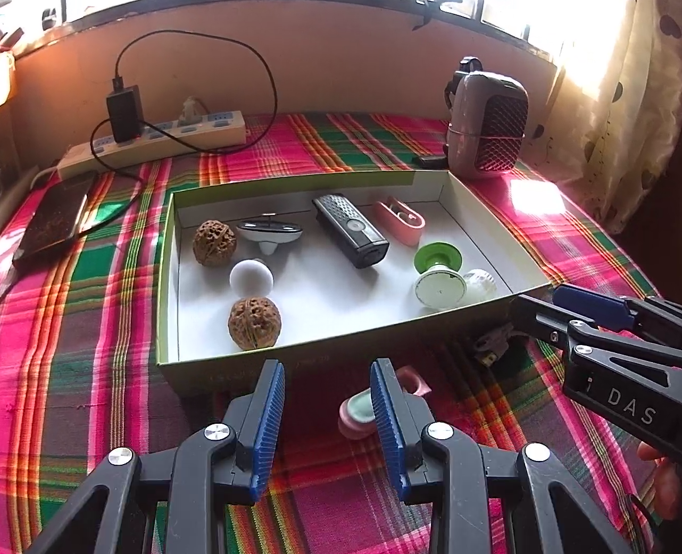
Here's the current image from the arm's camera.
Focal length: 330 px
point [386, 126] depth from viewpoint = 47.4 cm
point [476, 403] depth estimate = 16.5 cm
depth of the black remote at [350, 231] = 22.0 cm
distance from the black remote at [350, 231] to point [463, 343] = 10.4 cm
